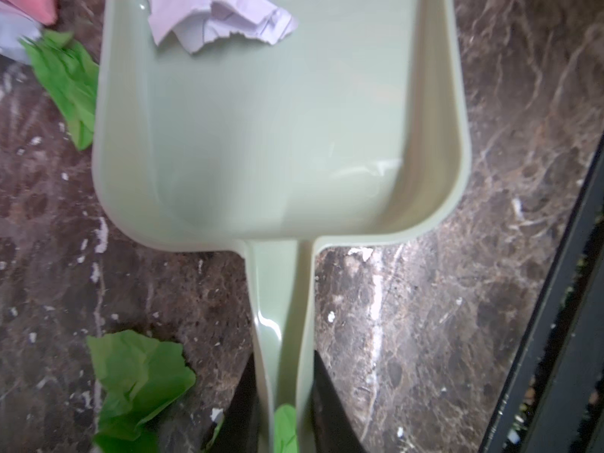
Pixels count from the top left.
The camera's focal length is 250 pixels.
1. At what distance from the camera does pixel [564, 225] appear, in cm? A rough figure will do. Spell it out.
fourteen centimetres
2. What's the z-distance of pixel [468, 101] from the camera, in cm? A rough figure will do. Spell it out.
fourteen centimetres
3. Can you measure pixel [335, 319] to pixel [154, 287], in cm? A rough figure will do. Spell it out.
eleven centimetres
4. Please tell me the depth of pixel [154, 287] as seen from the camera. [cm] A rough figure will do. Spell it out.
fifteen centimetres
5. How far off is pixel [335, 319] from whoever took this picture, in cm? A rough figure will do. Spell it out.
fifteen centimetres
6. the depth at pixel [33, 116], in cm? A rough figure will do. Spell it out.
fifteen centimetres
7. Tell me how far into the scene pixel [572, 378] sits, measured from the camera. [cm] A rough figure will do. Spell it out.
fifteen centimetres
